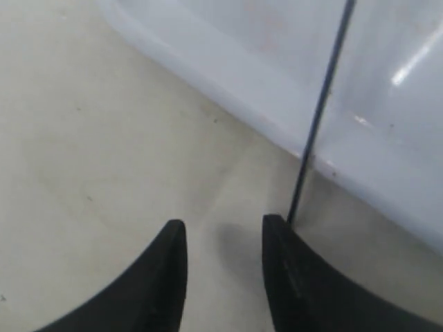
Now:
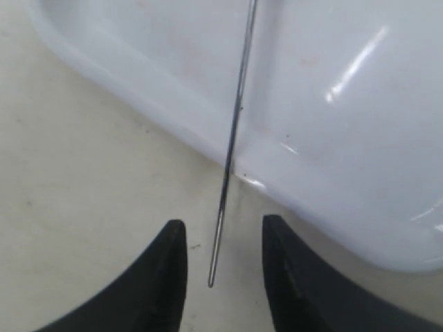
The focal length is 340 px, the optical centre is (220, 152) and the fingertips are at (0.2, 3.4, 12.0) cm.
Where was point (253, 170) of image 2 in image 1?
[339, 167]
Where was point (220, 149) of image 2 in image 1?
[299, 140]
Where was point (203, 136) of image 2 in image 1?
[280, 126]
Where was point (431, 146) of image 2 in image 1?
out of view
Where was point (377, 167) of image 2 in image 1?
out of view
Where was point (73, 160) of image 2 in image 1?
[134, 152]
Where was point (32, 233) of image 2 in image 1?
[92, 230]
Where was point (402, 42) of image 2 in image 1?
out of view
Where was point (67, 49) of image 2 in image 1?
[129, 25]
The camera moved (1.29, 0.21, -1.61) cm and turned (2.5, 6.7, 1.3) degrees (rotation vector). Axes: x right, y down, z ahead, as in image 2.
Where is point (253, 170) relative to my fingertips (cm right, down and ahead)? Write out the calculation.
Match in image 1: (339, 167)
Lens distortion: small
With the camera's turn undone = (339, 167) rotated by (-2.5, -6.7, -1.3) degrees = (297, 179)
Disparity in x = 297 - 253 = 44 px
Pixels from centre = 297 - 220 = 77 px
Depth = (focal length × move right - pixels from centre × move ahead) / disparity = (340 × 1.29 - 77 × (-1.61)) / 44 = (438.6 - (-123.97)) / 44 = 562.57 / 44 = 12.8 cm
Right of the camera = (x - centre x) × depth / focal length = (253 - 220) × 12.8 / 340 = 1.2 cm
Down from the camera = (y - centre y) × depth / focal length = (170 - 152) × 12.8 / 340 = 0.7 cm
Offset = (right, down, depth) - fingertips = (1.2, 0.7, 12.8) - (0.2, 3.4, 12.0) = (1.0, -2.7, 0.8) cm
Would the fingertips close on that exact spot? no
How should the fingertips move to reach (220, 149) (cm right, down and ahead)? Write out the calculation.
Match in image 1: (299, 140)
Lens distortion: small
With the camera's turn undone = (299, 140) rotated by (-2.5, -6.7, -1.3) degrees = (258, 154)
Disparity in x = 258 - 220 = 38 px
Pixels from centre = 258 - 220 = 38 px
Depth = (focal length × move right - pixels from centre × move ahead) / disparity = (340 × 1.29 - 38 × (-1.61)) / 38 = (438.6 - (-61.18)) / 38 = 499.78 / 38 = 13.2 cm
Right of the camera = (x - centre x) × depth / focal length = (220 - 220) × 13.2 / 340 = 0.0 cm
Down from the camera = (y - centre y) × depth / focal length = (149 - 152) × 13.2 / 340 = -0.1 cm
Offset = (right, down, depth) - fingertips = (0.0, -0.1, 13.2) - (0.2, 3.4, 12.0) = (-0.2, -3.5, 1.2) cm
Would the fingertips close on that exact spot? no
